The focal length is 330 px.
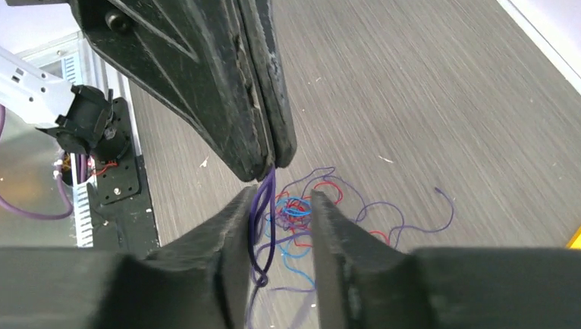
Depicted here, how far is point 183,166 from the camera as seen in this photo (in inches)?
21.63

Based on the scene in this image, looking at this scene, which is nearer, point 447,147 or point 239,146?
point 239,146

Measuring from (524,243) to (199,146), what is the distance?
1.671 ft

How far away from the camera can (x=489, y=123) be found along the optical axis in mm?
516

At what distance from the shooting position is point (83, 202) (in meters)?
0.543

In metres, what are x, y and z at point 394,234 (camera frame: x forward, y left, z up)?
(0.472, -0.149, -0.100)

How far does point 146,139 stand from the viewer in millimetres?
577

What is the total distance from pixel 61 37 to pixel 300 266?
2.251 ft

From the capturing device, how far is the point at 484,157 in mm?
497

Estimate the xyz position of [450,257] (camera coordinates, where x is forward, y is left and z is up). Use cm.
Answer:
(3.4, -1.7, -1.0)

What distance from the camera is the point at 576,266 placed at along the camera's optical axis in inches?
1.34

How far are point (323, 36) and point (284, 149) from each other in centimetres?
57.1

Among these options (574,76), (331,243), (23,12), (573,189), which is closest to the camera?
(331,243)

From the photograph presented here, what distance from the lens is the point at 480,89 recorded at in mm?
539

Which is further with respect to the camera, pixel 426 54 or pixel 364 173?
pixel 426 54

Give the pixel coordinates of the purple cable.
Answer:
(264,218)

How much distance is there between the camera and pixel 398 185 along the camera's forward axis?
1.631ft

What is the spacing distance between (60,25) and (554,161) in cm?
93.4
